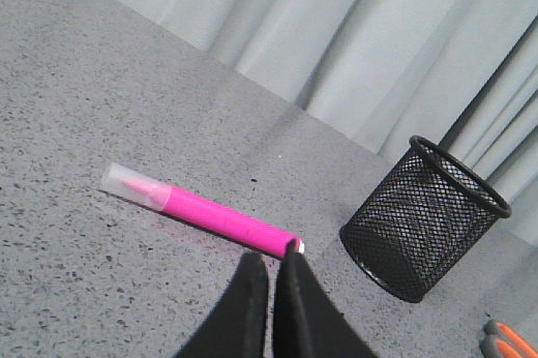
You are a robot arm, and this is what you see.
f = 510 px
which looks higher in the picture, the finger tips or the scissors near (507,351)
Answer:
The finger tips.
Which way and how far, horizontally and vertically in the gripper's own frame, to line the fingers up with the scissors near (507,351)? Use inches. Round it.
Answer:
7 right / 8 down
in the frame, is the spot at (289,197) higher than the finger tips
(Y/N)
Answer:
Y.
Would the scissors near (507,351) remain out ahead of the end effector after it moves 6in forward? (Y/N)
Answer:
Y.
